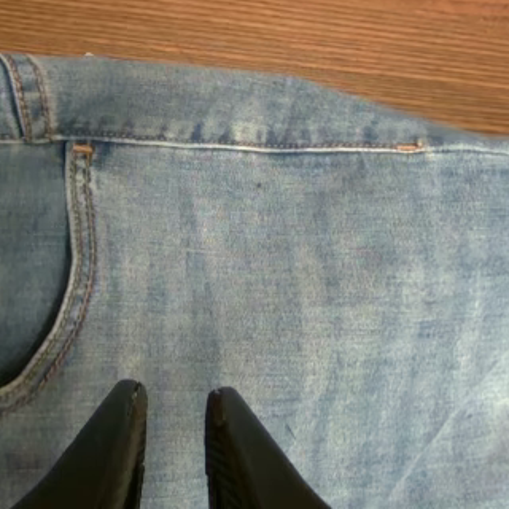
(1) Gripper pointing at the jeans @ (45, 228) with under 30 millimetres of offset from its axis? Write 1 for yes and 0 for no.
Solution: 0
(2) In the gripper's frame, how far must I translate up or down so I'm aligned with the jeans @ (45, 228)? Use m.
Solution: down by 0.031 metres
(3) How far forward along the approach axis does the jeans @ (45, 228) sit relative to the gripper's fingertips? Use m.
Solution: 0.135 metres
